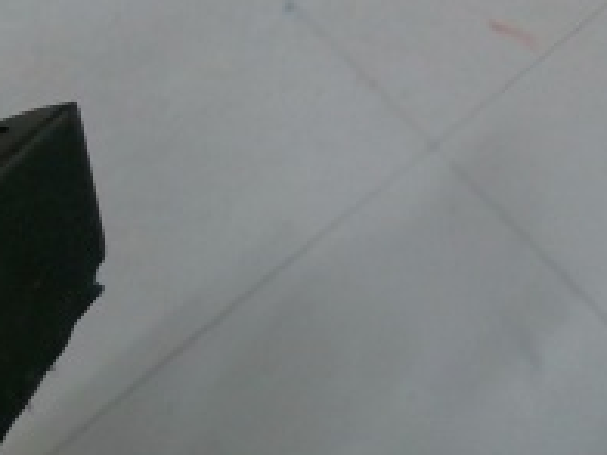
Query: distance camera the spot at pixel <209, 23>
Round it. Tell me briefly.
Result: 0.16 metres from the camera.
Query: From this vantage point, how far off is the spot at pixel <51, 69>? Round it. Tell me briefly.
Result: Roughly 0.15 metres.
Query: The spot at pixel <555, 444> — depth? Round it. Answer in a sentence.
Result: That's 0.13 metres.
